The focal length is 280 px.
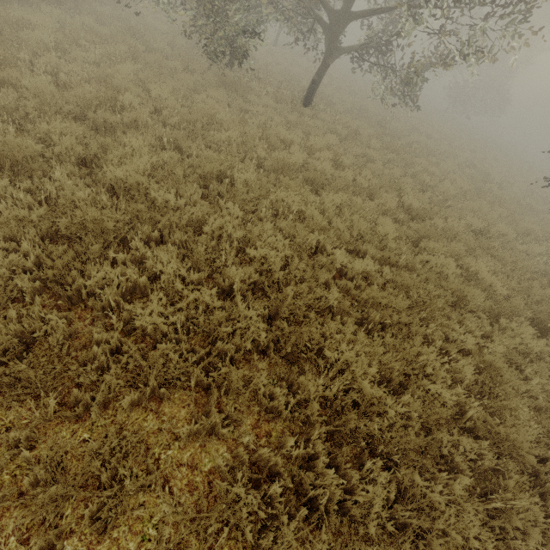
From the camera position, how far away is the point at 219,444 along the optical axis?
9.29ft

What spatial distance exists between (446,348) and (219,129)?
7.56 m

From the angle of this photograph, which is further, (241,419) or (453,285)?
(453,285)

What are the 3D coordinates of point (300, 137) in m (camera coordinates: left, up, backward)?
(-0.87, 4.75, -9.46)

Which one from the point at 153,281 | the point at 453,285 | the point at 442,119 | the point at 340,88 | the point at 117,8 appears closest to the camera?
the point at 153,281

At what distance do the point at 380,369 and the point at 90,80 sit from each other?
381 inches

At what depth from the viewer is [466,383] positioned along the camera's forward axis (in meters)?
4.22

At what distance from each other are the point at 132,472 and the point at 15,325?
1876mm

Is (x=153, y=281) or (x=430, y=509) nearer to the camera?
(x=430, y=509)

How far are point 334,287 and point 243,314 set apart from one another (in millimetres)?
1879

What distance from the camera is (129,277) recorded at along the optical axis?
11.2 feet

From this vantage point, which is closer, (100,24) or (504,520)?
(504,520)

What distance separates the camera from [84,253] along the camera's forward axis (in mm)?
3674

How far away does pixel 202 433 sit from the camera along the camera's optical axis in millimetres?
2840

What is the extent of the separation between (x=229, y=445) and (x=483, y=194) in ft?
46.3

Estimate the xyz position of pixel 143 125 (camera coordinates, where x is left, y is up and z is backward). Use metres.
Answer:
(2.88, 3.26, -6.01)

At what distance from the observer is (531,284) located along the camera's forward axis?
264 inches

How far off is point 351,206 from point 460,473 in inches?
209

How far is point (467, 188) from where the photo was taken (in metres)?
11.8

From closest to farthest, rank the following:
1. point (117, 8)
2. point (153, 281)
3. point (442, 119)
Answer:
point (153, 281)
point (117, 8)
point (442, 119)

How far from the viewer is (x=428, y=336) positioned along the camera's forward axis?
4691 millimetres

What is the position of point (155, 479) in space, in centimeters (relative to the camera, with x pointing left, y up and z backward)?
(109, -185, -249)

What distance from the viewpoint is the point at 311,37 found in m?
25.0
